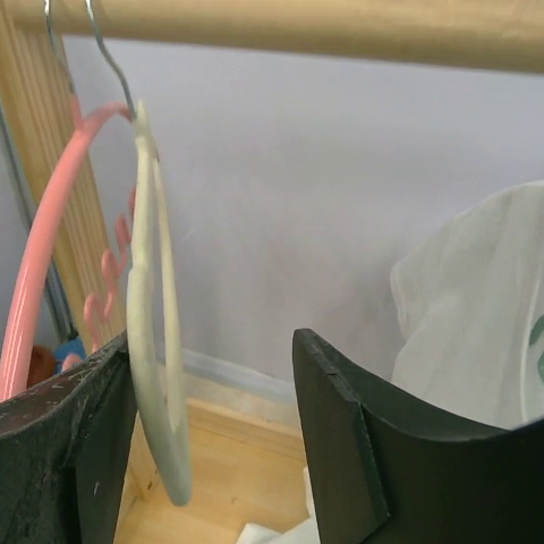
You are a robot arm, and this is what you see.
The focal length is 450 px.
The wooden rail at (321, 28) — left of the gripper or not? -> nope
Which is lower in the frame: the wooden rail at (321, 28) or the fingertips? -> the fingertips
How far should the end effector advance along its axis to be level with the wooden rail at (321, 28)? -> 110 mm
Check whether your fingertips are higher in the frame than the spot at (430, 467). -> yep
